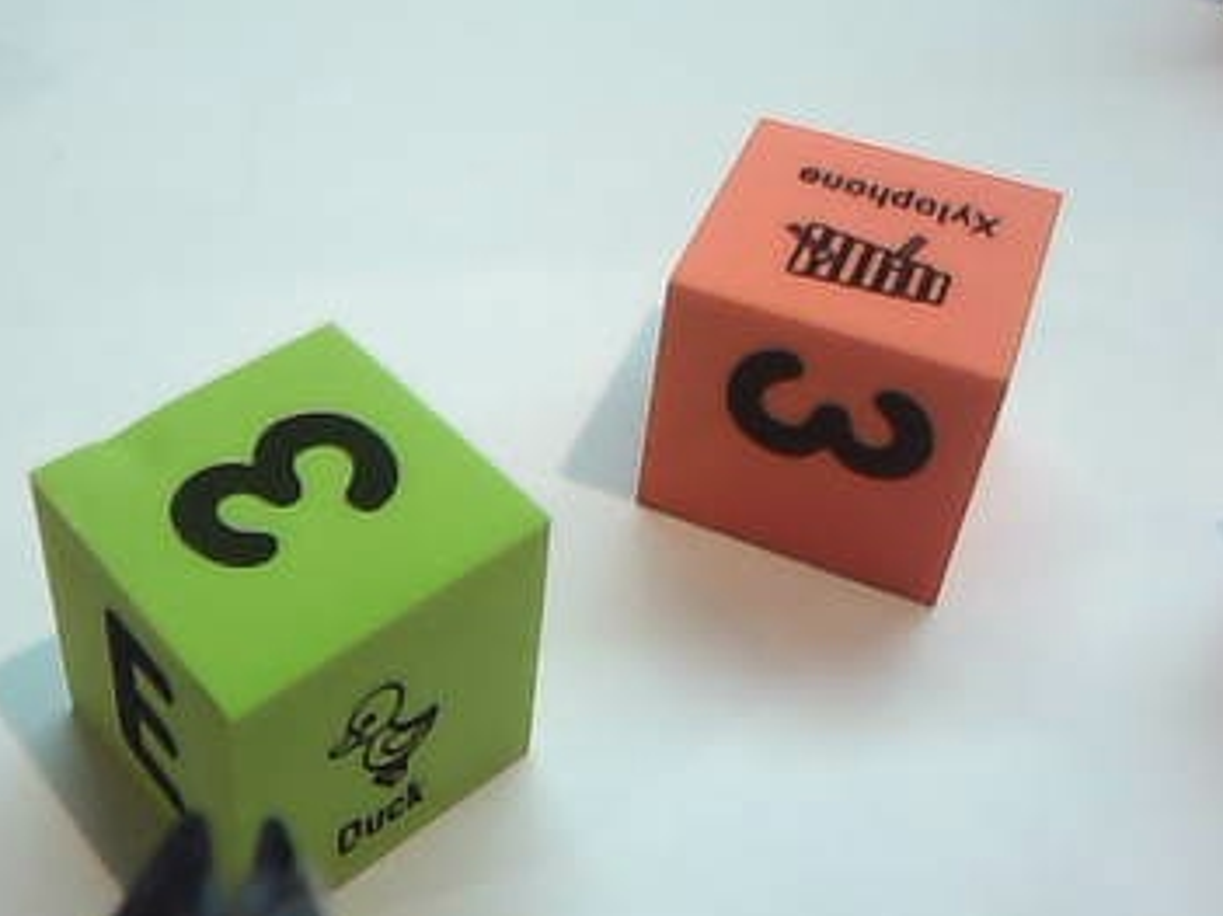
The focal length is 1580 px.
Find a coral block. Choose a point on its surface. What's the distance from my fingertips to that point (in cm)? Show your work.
Where the fingertips would meet: at (227, 881), depth ≈ 9.5 cm
Coral block: at (851, 287), depth ≈ 24.2 cm
Ahead = object depth - fingertip depth = 24.2 - 9.5 = 14.7 cm
Right of the fingertips ≈ 8.1 cm
Down from the fingertips ≈ -3.2 cm
Total distance = √(ahead² + right² + down²) = √(14.7² + 8.1² + (-3.2)²) = 17.1 cm
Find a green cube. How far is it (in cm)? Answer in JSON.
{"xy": [294, 572], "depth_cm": 19.8}
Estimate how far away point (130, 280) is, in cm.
32.2
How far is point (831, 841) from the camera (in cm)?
22.4
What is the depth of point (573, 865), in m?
0.22
